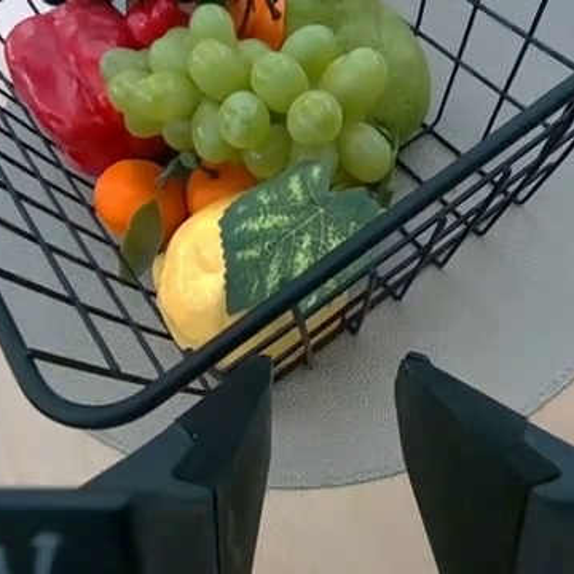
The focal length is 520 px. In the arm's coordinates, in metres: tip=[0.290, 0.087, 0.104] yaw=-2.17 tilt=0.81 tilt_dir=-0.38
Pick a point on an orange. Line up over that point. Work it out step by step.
Orange: at (126, 182)
Going straight down, the gripper lands at: (378, 441)
Offset right in the image: about -0.101 m
Offset up in the image: about 0.108 m
Image right, in the arm's axes = (cos(yaw), sin(yaw)) = (cos(-2.17), sin(-2.17)) = (-0.564, -0.826)
Image up, in the arm's axes = (-sin(yaw), cos(yaw)) = (0.826, -0.564)
Move = offset right * image right + offset up * image up = -0.101 * (-0.564, -0.826) + 0.108 * (0.826, -0.564) = (0.146, 0.023) m
Target = tip + move = (0.290, 0.087) + (0.146, 0.023) = (0.436, 0.110) m
Length of the move = sqrt(0.146^2 + 0.023^2) = 0.148 m
Lined up before the move (within 0.02 m)? 0.148 >= 0.02, so no
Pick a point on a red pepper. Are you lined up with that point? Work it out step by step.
Red pepper: at (59, 40)
Going straight down, the gripper lands at: (378, 441)
Offset right in the image: about -0.132 m
Offset up in the image: about 0.174 m
Image right, in the arm's axes = (cos(yaw), sin(yaw)) = (cos(-2.17), sin(-2.17)) = (-0.564, -0.826)
Image up, in the arm's axes = (-sin(yaw), cos(yaw)) = (0.826, -0.564)
Move = offset right * image right + offset up * image up = -0.132 * (-0.564, -0.826) + 0.174 * (0.826, -0.564) = (0.218, 0.011) m
Target = tip + move = (0.290, 0.087) + (0.218, 0.011) = (0.508, 0.098) m
Length of the move = sqrt(0.218^2 + 0.011^2) = 0.218 m
Lined up (within 0.02 m)? 0.218 >= 0.02, so no
